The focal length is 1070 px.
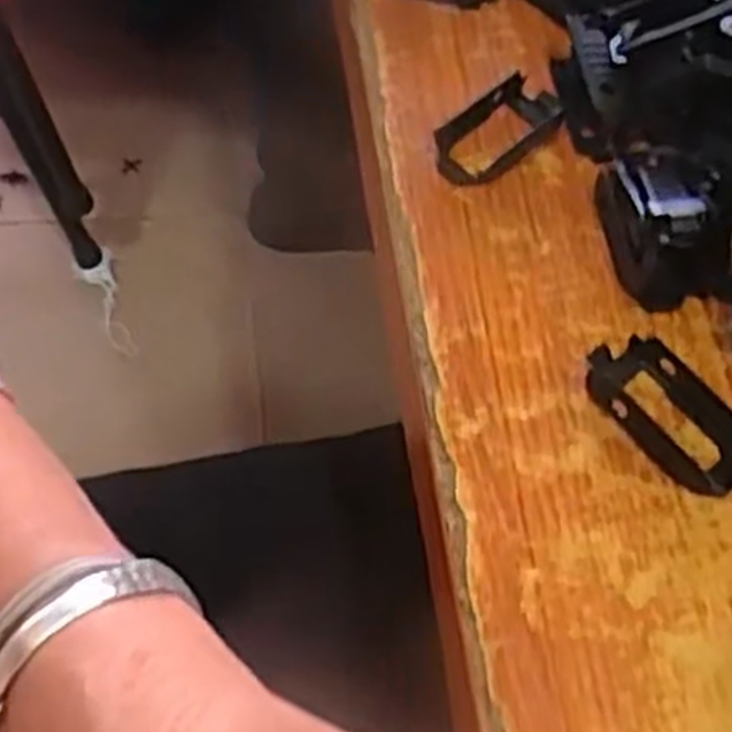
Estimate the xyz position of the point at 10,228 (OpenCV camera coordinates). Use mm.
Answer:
(-342, -133, 1008)

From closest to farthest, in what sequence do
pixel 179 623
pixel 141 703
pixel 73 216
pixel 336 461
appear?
1. pixel 141 703
2. pixel 179 623
3. pixel 336 461
4. pixel 73 216

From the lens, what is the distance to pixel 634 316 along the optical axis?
0.319 meters

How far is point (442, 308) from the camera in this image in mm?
310

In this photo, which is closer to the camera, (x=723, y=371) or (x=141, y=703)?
(x=141, y=703)

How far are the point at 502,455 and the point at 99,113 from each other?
0.860 meters

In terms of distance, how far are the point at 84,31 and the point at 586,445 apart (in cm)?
82.4

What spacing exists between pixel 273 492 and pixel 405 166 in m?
0.199

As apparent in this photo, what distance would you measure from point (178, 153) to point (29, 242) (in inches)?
6.65

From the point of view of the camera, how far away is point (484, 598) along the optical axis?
27.1 centimetres

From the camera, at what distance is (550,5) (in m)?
0.376

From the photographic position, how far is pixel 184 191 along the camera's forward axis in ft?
3.336

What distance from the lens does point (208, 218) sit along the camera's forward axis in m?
1.007

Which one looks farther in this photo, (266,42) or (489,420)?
(266,42)

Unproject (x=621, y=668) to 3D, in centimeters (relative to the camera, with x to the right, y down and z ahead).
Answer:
(6.2, 7.3, 26.7)

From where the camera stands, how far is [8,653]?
19.7 centimetres

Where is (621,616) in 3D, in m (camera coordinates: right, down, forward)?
(0.064, 0.062, 0.274)

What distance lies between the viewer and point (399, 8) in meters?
0.366

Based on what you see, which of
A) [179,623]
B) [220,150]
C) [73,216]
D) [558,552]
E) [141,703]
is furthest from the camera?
[220,150]

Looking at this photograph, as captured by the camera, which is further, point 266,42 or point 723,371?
point 266,42

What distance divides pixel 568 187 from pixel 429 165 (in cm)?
4.6

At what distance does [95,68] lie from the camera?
101.5cm

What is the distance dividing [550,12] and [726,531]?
19.4 centimetres
